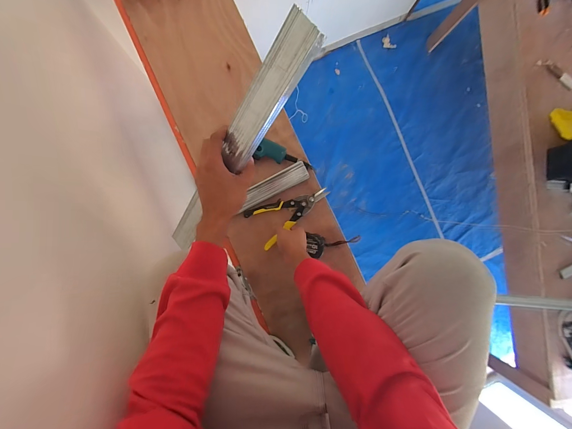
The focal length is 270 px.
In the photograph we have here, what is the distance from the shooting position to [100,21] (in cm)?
94.4

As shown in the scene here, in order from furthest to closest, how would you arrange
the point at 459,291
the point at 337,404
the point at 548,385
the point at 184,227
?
the point at 548,385, the point at 184,227, the point at 337,404, the point at 459,291

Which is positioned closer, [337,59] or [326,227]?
[326,227]

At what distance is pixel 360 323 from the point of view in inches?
13.84

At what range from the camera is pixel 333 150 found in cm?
213.0

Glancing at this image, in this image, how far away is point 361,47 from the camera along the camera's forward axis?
2.141m

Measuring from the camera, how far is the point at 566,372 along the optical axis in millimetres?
1470

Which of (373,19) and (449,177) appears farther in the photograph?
(449,177)

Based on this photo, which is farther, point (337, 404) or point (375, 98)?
point (375, 98)

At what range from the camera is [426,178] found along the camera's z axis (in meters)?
2.213

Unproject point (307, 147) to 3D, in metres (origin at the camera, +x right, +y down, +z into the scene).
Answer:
(0.163, -0.523, 2.065)

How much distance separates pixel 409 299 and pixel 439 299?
37 millimetres

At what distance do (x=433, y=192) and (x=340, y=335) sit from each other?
2222mm

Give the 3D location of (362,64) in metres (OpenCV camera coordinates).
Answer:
(0.619, -1.219, 2.158)

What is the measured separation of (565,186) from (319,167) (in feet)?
4.714

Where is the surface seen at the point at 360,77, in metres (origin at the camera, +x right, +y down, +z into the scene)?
(0.601, -1.100, 2.136)

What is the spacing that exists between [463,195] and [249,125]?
7.869ft

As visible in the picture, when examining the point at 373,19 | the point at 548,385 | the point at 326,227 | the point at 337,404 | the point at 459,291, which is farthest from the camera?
the point at 373,19

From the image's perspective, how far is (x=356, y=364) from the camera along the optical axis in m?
0.322

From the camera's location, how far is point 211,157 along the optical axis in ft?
1.286

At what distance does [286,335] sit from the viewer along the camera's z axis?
30.27 inches

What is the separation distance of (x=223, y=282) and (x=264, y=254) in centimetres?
38.0

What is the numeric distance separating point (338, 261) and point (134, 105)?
0.871 meters
